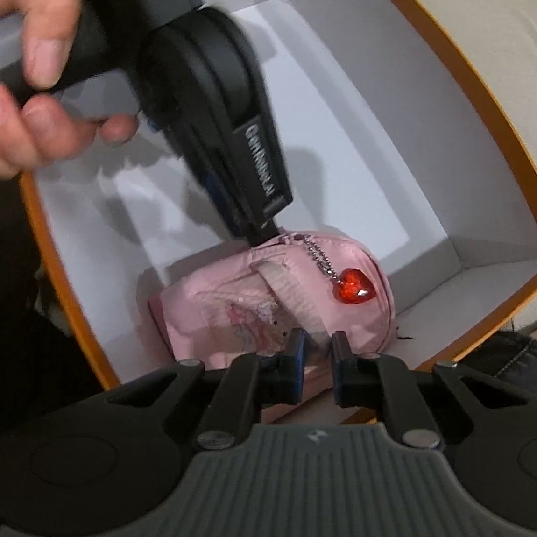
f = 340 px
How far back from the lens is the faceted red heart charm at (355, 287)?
6 in.

